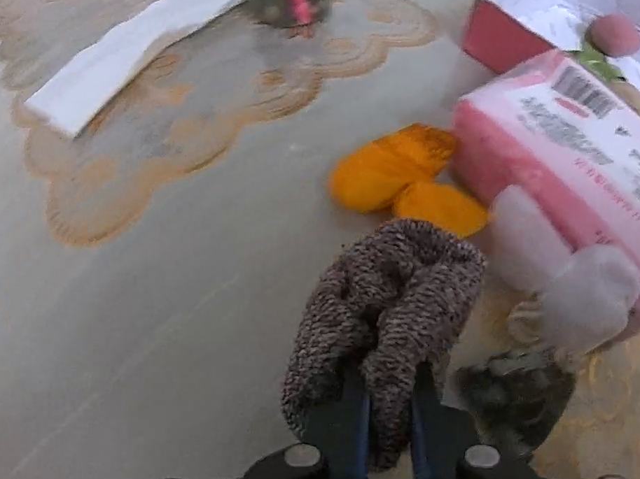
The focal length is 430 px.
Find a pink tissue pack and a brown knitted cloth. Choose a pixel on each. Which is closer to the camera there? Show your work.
Pink tissue pack: at (598, 162), depth ≈ 17.7 cm
Brown knitted cloth: at (393, 289), depth ≈ 12.4 cm
Depths: 12.4 < 17.7
Closer: brown knitted cloth
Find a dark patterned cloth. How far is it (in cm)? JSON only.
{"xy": [512, 393], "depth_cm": 15.3}
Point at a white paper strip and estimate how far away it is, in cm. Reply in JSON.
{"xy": [135, 50], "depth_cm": 22.0}
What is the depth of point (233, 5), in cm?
26.4
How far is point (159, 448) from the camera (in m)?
0.15
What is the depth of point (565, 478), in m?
0.17
